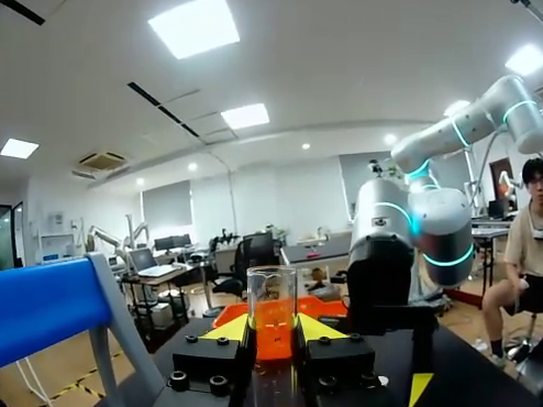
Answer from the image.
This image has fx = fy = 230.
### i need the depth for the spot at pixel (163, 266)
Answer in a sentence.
From where the picture was taken, the spot at pixel (163, 266) is about 2.16 metres away.

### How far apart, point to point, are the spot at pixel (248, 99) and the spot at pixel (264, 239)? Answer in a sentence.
The spot at pixel (264, 239) lies at a distance from the spot at pixel (248, 99) of about 1.98 metres.

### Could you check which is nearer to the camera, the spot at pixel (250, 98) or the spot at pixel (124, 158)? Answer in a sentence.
In the depth comparison of the spot at pixel (250, 98) and the spot at pixel (124, 158), the closer one is the spot at pixel (250, 98).

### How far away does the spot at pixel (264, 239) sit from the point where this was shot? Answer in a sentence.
The spot at pixel (264, 239) is at a depth of 3.42 metres.

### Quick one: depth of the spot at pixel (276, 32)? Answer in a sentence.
Seen from the camera, the spot at pixel (276, 32) lies at a depth of 1.62 metres.

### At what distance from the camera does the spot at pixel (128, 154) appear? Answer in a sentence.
The depth of the spot at pixel (128, 154) is 3.46 metres.

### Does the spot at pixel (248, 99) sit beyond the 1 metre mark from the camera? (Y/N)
Y

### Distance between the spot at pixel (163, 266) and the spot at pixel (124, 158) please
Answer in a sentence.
The 3D distance between the spot at pixel (163, 266) and the spot at pixel (124, 158) comes to 2.57 metres.

